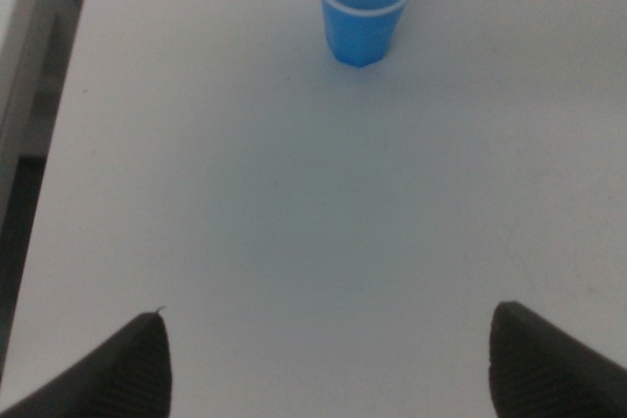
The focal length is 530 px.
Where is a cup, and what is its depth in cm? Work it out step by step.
Position in the image: (362, 28)
Edges: (326, 33), (392, 33)
Size in pixels = 392 - 326 = 66 px
Actual size ≈ 4.7 cm
Depth = focal length × actual size / size in pixels = 530 × 4.7 / 66 = 37.7 cm
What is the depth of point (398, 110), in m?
0.39
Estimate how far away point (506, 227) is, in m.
0.36
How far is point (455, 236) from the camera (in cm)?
36.3
